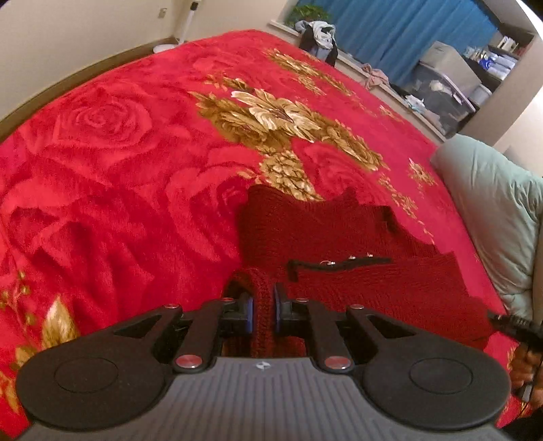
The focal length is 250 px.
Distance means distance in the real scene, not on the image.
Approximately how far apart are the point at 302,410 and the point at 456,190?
1.20m

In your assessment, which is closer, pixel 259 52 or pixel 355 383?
pixel 355 383

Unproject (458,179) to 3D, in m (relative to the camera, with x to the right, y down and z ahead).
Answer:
(0.858, -0.208, 0.865)

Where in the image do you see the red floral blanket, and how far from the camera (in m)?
(118,176), 0.251 m

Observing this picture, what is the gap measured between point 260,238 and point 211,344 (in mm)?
210

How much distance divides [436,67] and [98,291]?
2.73 metres

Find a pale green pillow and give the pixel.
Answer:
(495, 210)

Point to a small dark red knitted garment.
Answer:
[325,233]

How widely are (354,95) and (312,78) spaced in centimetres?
31.8

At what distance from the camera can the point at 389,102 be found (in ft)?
5.78

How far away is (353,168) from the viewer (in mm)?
524

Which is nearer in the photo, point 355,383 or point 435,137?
point 355,383

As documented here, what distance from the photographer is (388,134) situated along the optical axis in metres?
0.91

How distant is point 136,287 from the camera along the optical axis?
198 millimetres

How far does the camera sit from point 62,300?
0.16 m

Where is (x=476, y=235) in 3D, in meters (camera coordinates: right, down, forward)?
(0.864, 0.035, 0.764)

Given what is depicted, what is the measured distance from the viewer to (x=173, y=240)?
24.3 cm

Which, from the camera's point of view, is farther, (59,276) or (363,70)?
(363,70)

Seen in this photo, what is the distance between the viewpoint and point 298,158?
44.2 centimetres

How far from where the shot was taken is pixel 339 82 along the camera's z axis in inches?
42.05
